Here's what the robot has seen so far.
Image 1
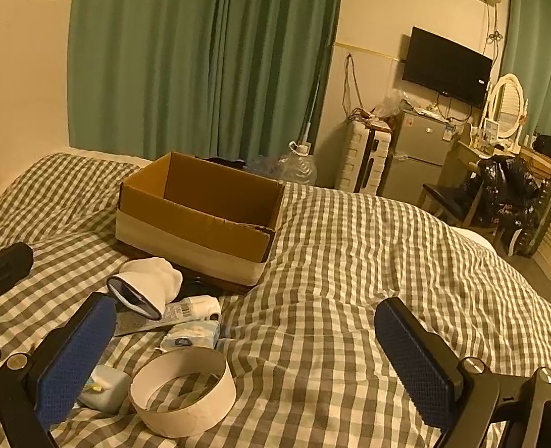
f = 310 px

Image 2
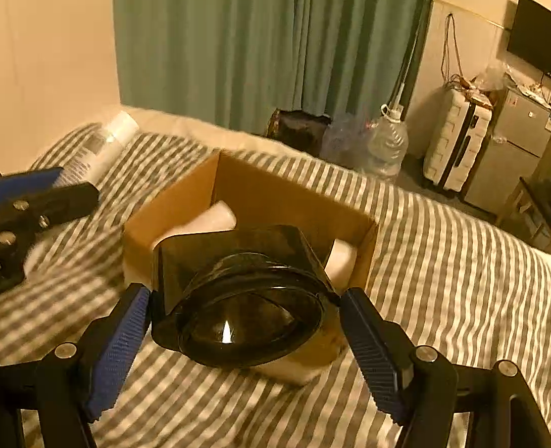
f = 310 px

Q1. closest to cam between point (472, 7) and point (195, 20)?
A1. The nearer one is point (195, 20).

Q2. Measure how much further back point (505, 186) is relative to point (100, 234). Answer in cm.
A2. Close to 116.4 centimetres.

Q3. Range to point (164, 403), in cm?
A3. Roughly 24.2 centimetres from the viewpoint.

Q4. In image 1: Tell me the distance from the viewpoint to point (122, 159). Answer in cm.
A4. 90.2 centimetres, roughly.

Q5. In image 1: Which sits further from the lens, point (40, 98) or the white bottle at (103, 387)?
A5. Point (40, 98) is more distant.

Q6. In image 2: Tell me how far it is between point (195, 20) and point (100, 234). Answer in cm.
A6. Approximately 104.0 centimetres.

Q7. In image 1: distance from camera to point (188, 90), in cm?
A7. It's about 183.8 centimetres away.

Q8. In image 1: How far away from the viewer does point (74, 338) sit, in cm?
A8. I'd say 7.3 centimetres.

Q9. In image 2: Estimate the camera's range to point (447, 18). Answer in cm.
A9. About 142.0 centimetres from the camera.

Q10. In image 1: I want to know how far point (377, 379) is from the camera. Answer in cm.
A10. Depth: 22.2 centimetres.

